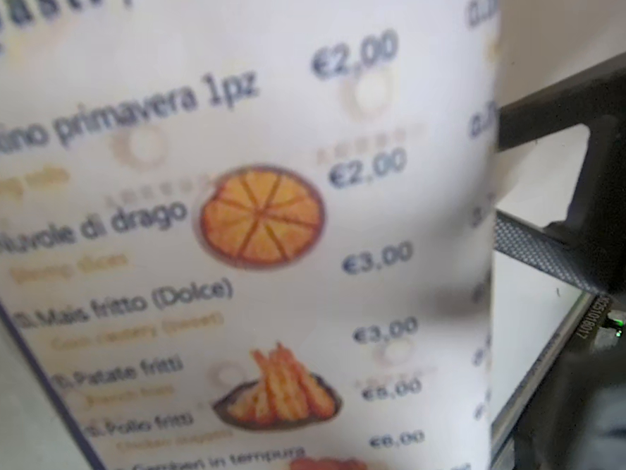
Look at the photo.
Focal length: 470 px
range to the point at 480,75:
0.069 meters
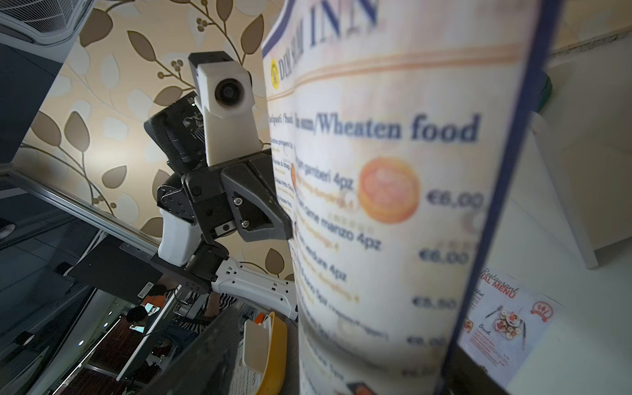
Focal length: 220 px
range to the point at 425,324:
0.061 meters
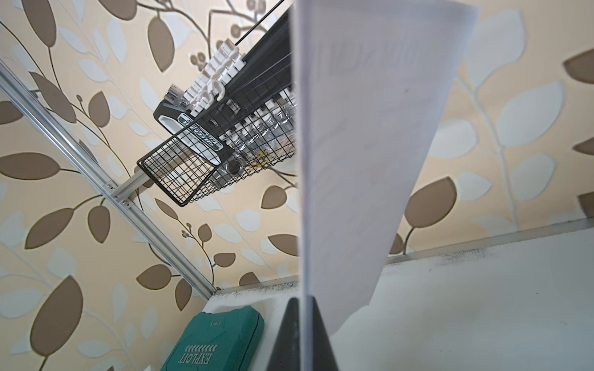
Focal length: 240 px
range to the point at 532,143:
0.338 meters
